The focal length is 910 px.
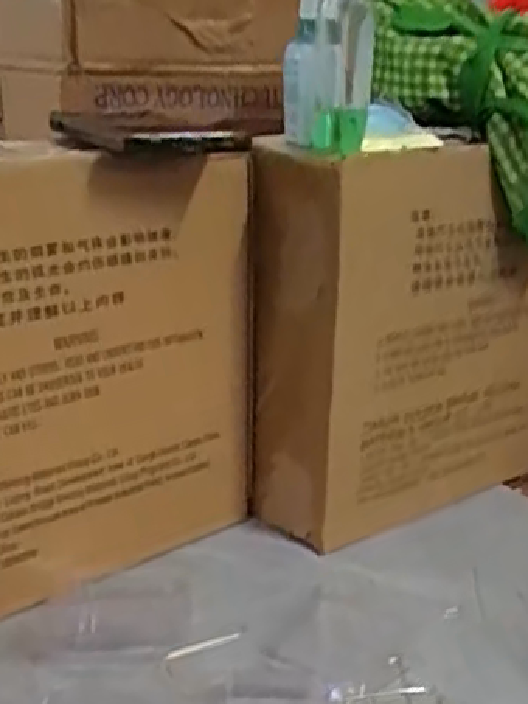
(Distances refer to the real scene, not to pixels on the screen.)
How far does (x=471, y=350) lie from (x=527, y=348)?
6.8 centimetres

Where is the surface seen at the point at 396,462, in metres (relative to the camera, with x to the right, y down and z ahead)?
(0.098, 0.082, 0.667)

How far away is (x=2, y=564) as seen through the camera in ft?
1.782

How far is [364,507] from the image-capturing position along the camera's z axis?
65.5cm

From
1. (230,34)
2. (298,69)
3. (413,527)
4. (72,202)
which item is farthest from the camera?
(230,34)

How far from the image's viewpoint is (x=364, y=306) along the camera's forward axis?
594mm

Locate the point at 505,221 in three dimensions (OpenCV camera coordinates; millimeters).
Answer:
(173, -92, 663)

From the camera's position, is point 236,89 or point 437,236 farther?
point 236,89

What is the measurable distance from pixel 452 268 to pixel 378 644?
26.5 centimetres

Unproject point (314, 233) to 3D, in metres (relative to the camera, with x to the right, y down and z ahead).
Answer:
(0.032, -0.073, 0.579)

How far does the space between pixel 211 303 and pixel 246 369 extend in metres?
0.063

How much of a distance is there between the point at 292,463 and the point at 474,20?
13.85 inches

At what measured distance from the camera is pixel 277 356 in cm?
64.1

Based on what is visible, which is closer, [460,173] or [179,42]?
[460,173]

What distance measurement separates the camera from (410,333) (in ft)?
2.100

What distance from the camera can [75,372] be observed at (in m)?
0.550

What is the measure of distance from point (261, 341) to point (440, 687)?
265 mm

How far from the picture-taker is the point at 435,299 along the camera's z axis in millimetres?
644

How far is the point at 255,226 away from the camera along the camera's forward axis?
61.3 cm

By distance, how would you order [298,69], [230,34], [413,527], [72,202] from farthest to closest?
[230,34]
[413,527]
[298,69]
[72,202]

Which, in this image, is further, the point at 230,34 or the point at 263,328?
the point at 230,34

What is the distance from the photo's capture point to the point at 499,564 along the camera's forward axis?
0.634 metres

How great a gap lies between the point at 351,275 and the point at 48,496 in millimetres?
234
